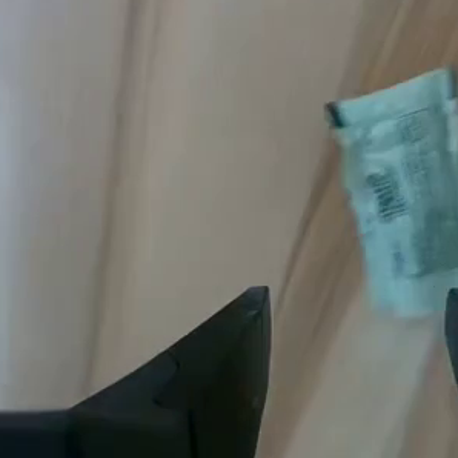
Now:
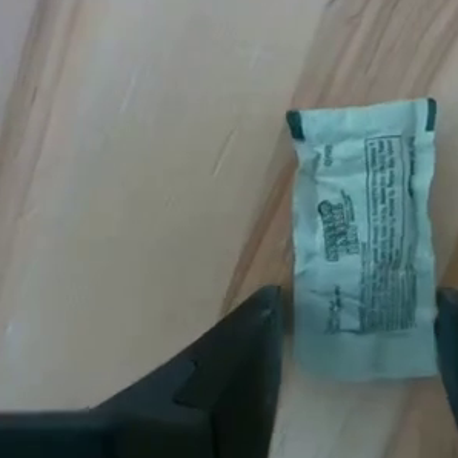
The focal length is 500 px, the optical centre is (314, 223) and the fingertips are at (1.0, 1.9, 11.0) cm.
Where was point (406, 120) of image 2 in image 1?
[431, 94]
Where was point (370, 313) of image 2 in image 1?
[424, 261]
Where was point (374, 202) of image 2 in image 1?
[414, 169]
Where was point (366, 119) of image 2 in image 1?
[395, 100]
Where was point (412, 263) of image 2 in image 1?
[457, 214]
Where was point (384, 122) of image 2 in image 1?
[411, 99]
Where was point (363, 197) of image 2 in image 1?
[404, 166]
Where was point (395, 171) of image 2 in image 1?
[428, 140]
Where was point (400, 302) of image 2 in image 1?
[451, 247]
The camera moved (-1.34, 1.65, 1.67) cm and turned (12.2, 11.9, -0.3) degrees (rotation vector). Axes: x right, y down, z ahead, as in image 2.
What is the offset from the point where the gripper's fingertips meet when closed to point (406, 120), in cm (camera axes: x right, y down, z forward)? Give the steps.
Same point in image 1: (431, 94)
Lens distortion: small
With the camera's turn undone = (431, 94) rotated by (-12.2, -11.9, 0.3) degrees = (323, 206)
Shift in y = 206 - 120 = 86 px
Pixels from centre = 206 - 223 = -17 px
Depth = (focal length * move down - pixels from centre * move ahead) / shift = (500 * 1.65 - (-17) * 1.67) / 86 = (825 - (-28.39)) / 86 = 853.39 / 86 = 9.9 cm
Right of the camera = (x - centre x) * depth / focal length = (406 - 314) * 9.9 / 500 = 1.8 cm
Down from the camera = (y - centre y) * depth / focal length = (120 - 223) * 9.9 / 500 = -2.0 cm
From the fingertips = (right, down, depth) - fingertips = (1.8, -2.0, 9.9) - (1.0, 1.9, 11.0) = (0.8, -3.9, -1.1) cm
Would the fingertips close on that exact spot? no
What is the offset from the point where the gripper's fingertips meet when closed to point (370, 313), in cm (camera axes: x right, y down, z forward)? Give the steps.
Same point in image 1: (424, 261)
Lens distortion: small
With the camera's turn undone = (424, 261) rotated by (-12.2, -11.9, 0.3) degrees = (320, 370)
Shift in y = 370 - 313 = 57 px
Pixels from centre = 370 - 223 = 147 px
Depth = (focal length * move down - pixels from centre * move ahead) / shift = (500 * 1.65 - 147 * 1.67) / 57 = (825 - 245.49) / 57 = 579.51 / 57 = 10.2 cm
Right of the camera = (x - centre x) * depth / focal length = (370 - 314) * 10.2 / 500 = 1.1 cm
Down from the camera = (y - centre y) * depth / focal length = (313 - 223) * 10.2 / 500 = 1.8 cm
From the fingertips = (right, down, depth) - fingertips = (1.1, 1.8, 10.2) - (1.0, 1.9, 11.0) = (0.1, -0.1, -0.8) cm
Would the fingertips close on that exact spot? yes
